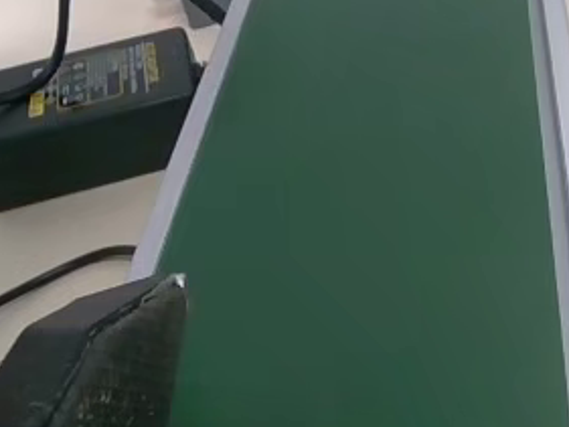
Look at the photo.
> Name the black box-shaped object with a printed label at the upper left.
A power adapter
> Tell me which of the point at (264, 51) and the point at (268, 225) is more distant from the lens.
When the point at (264, 51) and the point at (268, 225) are compared by camera distance, the farther is the point at (264, 51).
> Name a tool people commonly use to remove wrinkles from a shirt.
A clothes iron
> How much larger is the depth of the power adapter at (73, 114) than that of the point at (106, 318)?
Subtracting the depth of the point at (106, 318) from that of the power adapter at (73, 114) gives 216mm.
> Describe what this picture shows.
A flat green surface with pale grey rails along its sides runs through the view, with black electrical gear on a light tabletop to the left and a dark gripper finger in the lower left corner.
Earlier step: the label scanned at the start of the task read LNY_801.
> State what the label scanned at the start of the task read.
The label read LNY_801.
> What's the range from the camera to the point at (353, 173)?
The distance from the camera to the point at (353, 173) is 176mm.
